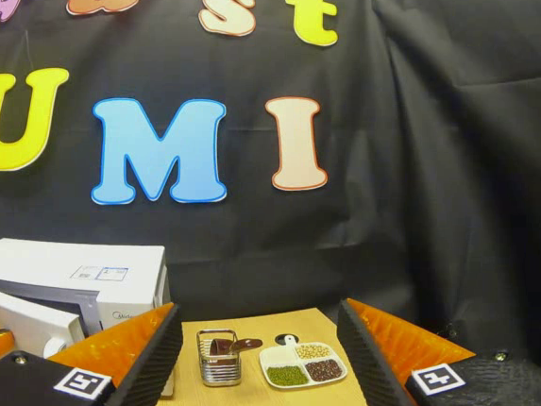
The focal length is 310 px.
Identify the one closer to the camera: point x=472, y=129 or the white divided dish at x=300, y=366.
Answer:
The white divided dish at x=300, y=366, I think.
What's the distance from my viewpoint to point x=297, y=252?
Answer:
Point x=297, y=252 sits about 0.845 metres away.
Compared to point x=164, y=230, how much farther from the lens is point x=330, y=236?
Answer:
About 0.145 metres further away.
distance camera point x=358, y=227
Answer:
0.891 metres or so.
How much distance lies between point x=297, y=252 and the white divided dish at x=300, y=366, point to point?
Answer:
0.409 metres
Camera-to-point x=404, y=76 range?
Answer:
Roughly 0.842 metres from the viewpoint.
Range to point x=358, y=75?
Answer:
Looks like 0.898 metres.
